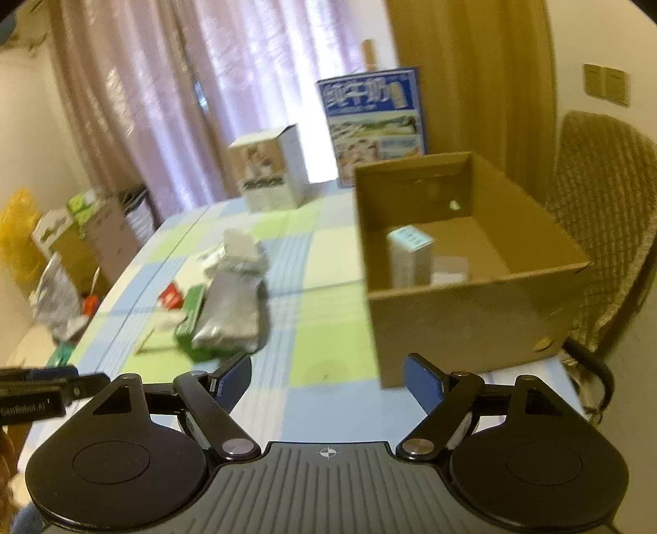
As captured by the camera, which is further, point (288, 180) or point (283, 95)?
point (283, 95)

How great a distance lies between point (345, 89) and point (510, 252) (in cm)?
44.5

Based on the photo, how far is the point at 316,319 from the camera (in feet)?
1.292

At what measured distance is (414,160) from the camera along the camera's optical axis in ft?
1.411

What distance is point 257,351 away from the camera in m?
0.373

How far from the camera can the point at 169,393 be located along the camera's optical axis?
80 mm

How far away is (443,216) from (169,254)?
577 mm

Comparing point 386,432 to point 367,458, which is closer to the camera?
point 367,458

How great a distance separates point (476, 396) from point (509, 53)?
0.809 meters

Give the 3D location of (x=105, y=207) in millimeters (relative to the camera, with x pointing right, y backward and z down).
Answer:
(-990, -1086, -347)

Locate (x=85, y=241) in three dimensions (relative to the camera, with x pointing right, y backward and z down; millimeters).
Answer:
(-960, -940, -172)

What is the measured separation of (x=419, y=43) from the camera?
523 mm

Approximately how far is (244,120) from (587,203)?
1330 mm

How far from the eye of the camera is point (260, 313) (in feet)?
1.401

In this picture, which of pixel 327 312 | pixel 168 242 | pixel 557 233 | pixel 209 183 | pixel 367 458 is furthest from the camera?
pixel 209 183

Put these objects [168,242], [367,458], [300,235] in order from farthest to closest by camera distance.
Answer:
[168,242] → [300,235] → [367,458]

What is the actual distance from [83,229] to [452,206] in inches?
49.49

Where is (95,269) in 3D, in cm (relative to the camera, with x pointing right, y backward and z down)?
(-95.2, -100.5, -6.5)

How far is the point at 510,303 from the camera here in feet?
0.682

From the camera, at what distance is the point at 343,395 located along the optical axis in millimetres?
302

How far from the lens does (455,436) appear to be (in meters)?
0.063

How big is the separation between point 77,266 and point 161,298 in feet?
2.976
